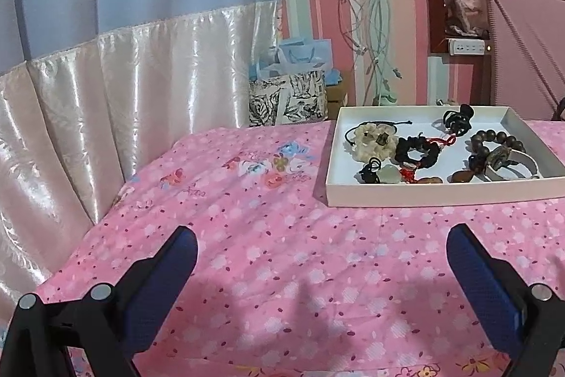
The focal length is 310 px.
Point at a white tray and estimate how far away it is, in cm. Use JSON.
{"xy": [343, 188], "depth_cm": 34.2}
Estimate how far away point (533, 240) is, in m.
0.260
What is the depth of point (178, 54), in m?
0.536
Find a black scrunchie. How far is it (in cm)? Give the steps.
Position in the image: (431, 151)
Endpoints: (396, 148), (438, 157)
Size in the image = √((438 - 396)² + (157 - 148)²) = 43 px
Actual size ≈ 6.3 cm
Depth = focal length · actual size / size in the image = 310 · 6.3 / 43 = 45.4 cm
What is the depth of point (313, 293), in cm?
24.7
